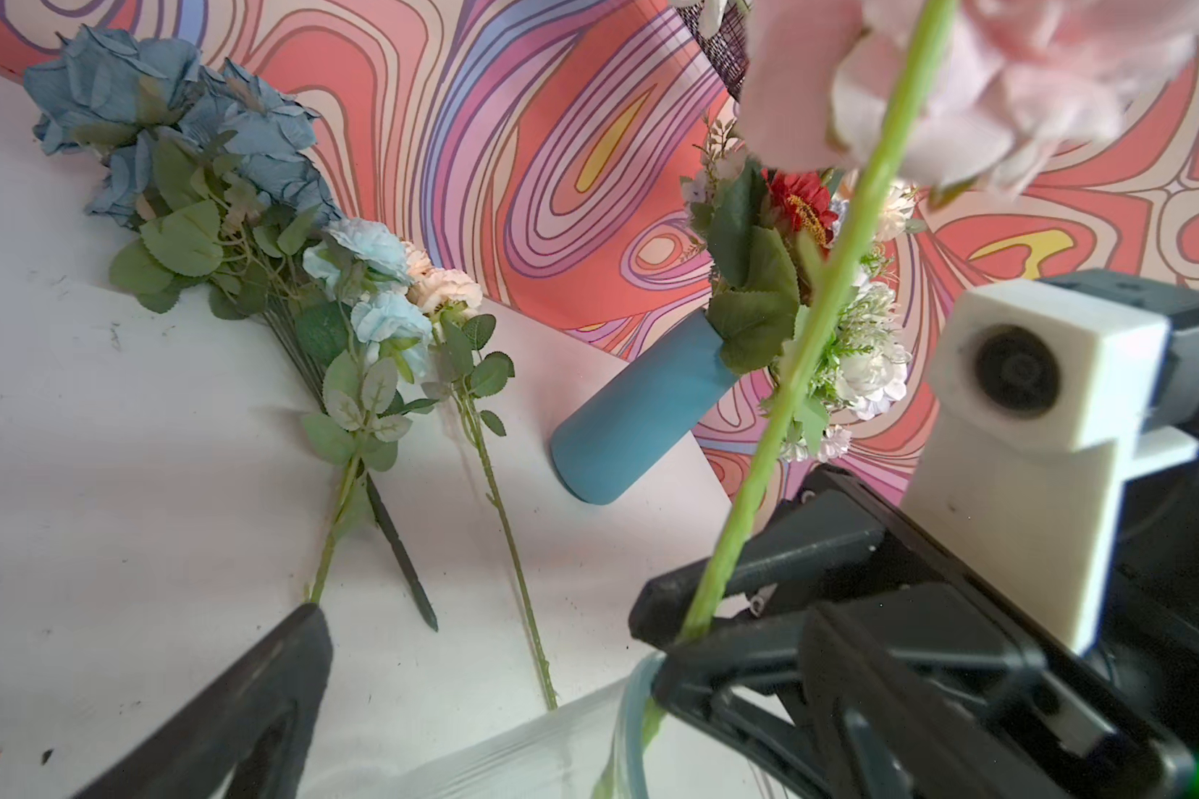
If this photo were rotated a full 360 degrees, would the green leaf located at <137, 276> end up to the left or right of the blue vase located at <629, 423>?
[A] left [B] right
[A]
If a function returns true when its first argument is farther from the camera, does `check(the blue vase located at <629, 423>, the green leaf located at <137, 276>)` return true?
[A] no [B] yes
[B]
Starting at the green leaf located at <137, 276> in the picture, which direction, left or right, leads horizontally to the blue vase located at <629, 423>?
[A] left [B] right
[B]
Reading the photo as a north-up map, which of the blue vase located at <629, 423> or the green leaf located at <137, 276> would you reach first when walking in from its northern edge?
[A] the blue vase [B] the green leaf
[B]
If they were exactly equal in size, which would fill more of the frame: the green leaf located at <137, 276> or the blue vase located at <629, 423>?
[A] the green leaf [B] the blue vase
[A]
